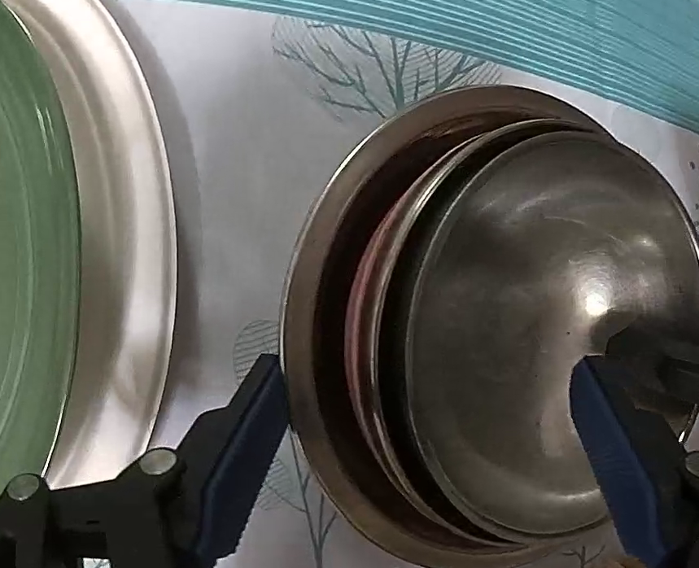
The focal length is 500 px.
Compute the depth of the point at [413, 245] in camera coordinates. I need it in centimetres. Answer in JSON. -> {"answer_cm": 10.8}
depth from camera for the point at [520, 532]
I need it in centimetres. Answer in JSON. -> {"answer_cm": 11.4}
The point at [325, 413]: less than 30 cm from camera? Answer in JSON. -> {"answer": true}
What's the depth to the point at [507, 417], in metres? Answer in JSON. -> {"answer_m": 0.123}
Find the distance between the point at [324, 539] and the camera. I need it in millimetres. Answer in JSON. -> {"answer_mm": 170}
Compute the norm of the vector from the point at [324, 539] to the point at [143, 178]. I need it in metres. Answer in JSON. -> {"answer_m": 0.137}
